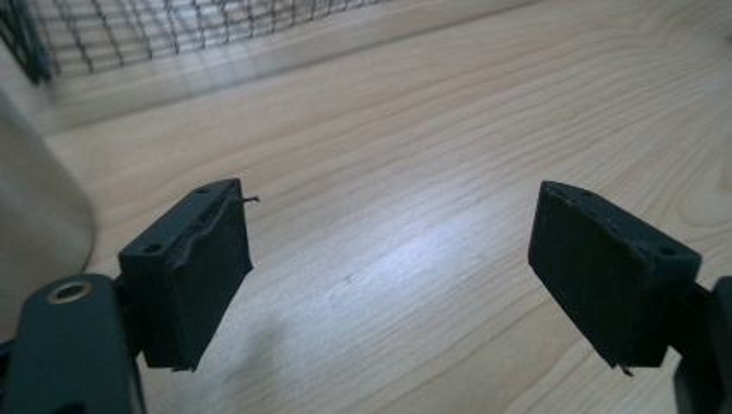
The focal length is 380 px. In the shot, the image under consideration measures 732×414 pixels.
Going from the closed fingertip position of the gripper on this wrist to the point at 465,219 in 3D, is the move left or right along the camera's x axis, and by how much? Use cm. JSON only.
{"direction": "right", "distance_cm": 3.7}

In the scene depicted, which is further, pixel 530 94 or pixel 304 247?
pixel 530 94

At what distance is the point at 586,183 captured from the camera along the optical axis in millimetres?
201

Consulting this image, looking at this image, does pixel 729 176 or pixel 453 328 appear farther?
pixel 729 176

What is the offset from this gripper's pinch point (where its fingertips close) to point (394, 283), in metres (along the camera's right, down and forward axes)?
(0.002, 0.030, 0.043)

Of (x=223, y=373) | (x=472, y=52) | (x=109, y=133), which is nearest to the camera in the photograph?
(x=223, y=373)

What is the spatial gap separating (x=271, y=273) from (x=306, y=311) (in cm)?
2.1

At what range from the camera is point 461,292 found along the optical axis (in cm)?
15.6

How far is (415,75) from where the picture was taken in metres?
0.232

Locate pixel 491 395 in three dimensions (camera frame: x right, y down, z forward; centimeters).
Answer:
(4.5, 6.9, 13.6)

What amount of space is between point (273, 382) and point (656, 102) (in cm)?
28.9

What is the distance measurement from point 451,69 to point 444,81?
0.049ft

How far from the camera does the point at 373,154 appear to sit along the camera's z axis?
7.55 inches

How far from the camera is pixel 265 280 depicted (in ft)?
0.486

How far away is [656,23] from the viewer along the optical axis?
313 millimetres

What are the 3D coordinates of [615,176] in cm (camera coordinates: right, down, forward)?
(13.8, -1.7, 20.7)

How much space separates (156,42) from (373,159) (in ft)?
0.494

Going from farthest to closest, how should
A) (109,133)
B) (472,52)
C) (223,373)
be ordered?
(472,52)
(109,133)
(223,373)

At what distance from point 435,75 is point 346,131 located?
0.079 m

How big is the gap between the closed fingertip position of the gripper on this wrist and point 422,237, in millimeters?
60

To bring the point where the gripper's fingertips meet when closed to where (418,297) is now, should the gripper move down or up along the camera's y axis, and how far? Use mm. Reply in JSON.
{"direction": "down", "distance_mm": 35}

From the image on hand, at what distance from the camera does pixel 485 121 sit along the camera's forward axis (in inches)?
8.56

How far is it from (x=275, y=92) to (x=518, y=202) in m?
0.142

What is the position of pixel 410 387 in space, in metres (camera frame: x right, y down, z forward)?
(0.016, 0.065, 0.134)

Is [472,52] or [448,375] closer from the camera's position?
[448,375]

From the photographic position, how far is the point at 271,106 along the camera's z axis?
7.94 inches

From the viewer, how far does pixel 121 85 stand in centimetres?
19.7
